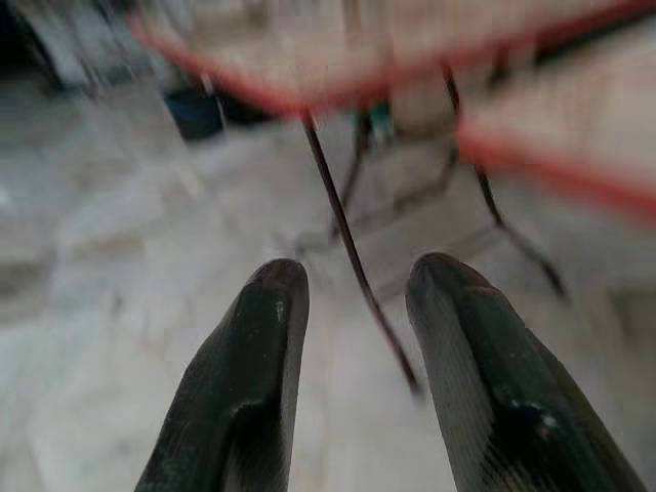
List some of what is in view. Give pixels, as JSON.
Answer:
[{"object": "pale marble floor", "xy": [123, 308]}]

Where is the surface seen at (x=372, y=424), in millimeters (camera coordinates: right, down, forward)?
(76, 371, 862)

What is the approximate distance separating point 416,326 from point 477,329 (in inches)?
1.37

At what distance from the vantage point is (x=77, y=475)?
86.0cm

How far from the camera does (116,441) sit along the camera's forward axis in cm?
90.2

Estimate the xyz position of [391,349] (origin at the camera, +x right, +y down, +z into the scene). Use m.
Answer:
(0.132, 0.245, 0.993)

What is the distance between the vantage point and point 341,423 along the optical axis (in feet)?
2.862

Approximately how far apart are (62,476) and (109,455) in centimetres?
9.8

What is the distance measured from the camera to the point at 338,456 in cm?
82.8

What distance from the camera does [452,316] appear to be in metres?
0.073

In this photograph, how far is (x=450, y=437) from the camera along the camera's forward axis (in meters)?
0.071

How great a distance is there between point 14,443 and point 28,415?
6.6 centimetres

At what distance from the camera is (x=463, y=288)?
7.7 centimetres

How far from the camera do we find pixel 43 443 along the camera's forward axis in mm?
923
